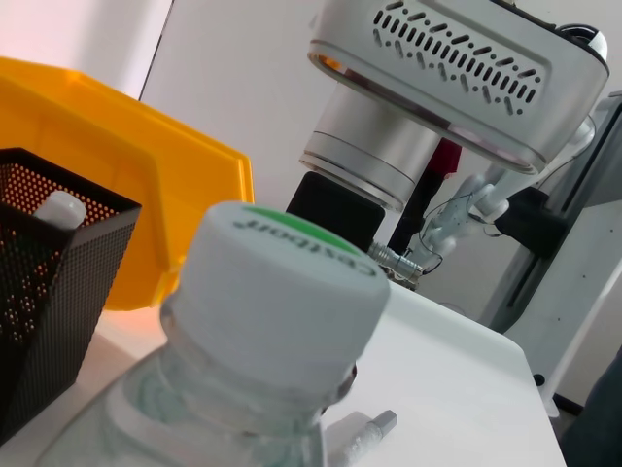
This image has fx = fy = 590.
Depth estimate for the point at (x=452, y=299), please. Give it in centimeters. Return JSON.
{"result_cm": 242.8}

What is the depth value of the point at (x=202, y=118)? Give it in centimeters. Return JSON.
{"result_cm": 82.0}

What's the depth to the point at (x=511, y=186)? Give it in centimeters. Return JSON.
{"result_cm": 178.7}

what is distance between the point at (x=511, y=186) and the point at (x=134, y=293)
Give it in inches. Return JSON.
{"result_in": 62.8}

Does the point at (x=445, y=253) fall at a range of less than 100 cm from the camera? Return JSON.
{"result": false}

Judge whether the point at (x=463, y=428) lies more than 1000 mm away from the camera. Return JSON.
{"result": false}

